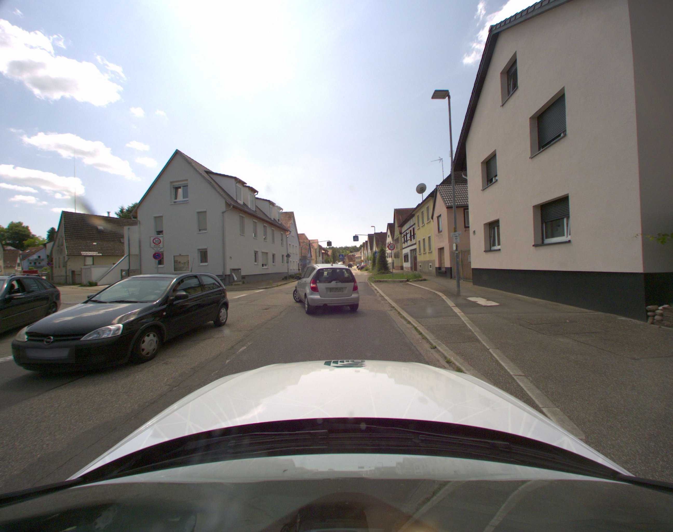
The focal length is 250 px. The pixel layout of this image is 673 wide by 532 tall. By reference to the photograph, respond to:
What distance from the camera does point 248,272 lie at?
77.2 ft

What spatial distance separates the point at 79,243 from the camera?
32438mm

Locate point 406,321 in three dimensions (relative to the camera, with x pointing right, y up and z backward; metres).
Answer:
(1.81, -1.55, -6.95)

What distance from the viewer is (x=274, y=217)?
32871 millimetres

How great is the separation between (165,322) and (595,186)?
376 inches

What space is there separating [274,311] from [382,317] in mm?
3726

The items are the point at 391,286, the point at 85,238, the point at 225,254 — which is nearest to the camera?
the point at 391,286

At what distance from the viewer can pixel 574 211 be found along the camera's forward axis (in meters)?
6.48

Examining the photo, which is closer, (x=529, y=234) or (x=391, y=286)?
(x=529, y=234)

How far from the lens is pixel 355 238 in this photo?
130 feet

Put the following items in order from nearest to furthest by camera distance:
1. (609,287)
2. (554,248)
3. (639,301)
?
(639,301) < (609,287) < (554,248)

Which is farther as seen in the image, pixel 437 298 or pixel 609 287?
pixel 437 298

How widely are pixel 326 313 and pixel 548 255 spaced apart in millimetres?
6878

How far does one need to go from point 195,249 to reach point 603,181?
76.3ft

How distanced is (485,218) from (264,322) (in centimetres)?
1039

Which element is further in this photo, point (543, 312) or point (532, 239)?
point (532, 239)

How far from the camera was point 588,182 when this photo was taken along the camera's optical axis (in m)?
6.03

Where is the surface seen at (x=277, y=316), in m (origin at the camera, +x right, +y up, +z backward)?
(-1.94, -1.56, -7.67)

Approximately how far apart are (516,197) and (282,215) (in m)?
34.9

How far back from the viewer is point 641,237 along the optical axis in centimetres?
498

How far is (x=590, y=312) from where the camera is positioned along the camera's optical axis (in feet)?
19.0

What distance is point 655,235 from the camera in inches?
195

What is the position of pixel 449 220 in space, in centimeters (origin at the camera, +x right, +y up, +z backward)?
(789, 317, -1840)
